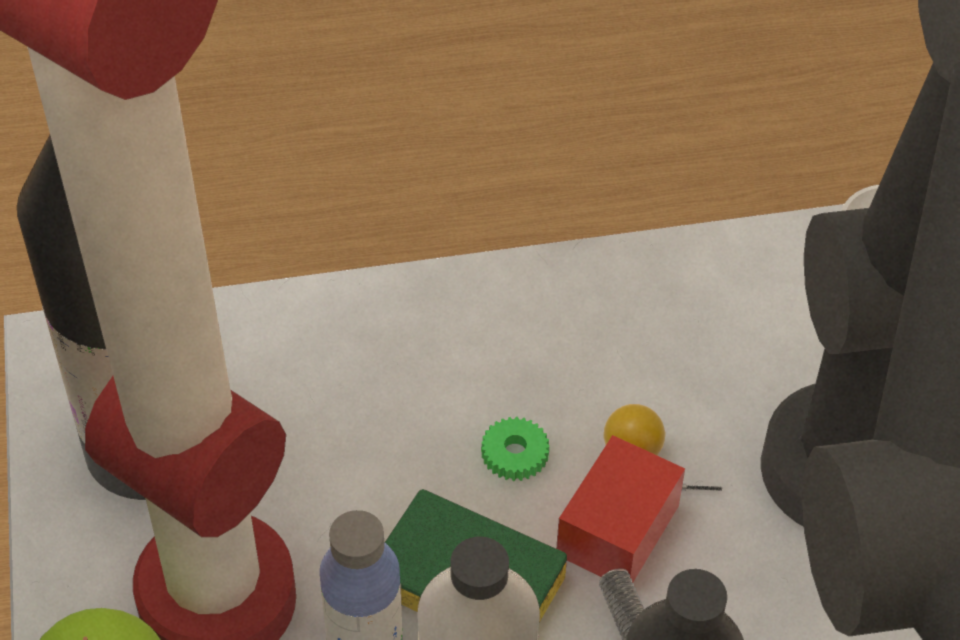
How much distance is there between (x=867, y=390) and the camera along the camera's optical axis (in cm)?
103.7

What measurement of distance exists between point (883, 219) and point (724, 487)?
275mm

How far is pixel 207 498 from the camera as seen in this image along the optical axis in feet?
3.025

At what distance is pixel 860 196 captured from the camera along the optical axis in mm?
1282

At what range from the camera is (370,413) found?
1.181 m

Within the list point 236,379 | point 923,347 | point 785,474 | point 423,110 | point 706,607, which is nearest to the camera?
point 923,347

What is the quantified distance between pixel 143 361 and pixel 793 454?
1.482 feet

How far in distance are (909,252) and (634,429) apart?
0.851 ft

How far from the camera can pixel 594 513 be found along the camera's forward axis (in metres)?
1.083

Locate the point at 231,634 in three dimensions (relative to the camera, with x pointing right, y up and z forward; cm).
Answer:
(-14.5, -18.3, 103.5)

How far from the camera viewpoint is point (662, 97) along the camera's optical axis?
8.099ft

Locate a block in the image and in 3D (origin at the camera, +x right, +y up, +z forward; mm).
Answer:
(620, 509), at (86, -116, 1085)

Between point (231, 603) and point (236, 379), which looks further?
point (236, 379)

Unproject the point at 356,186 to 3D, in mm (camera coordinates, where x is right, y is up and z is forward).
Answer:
(-164, 177, 2354)

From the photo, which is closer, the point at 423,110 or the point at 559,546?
the point at 559,546

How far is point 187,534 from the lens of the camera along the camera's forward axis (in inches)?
38.48

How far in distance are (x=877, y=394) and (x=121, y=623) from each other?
45.4 cm

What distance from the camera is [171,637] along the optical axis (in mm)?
1037

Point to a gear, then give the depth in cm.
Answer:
[510, 460], 114.6 cm
